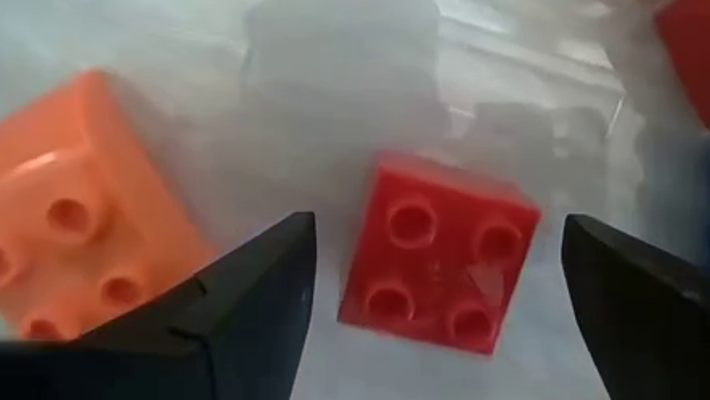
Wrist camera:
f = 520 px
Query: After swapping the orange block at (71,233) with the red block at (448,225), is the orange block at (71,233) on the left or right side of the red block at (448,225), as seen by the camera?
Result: right
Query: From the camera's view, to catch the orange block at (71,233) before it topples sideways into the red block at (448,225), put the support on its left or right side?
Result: right
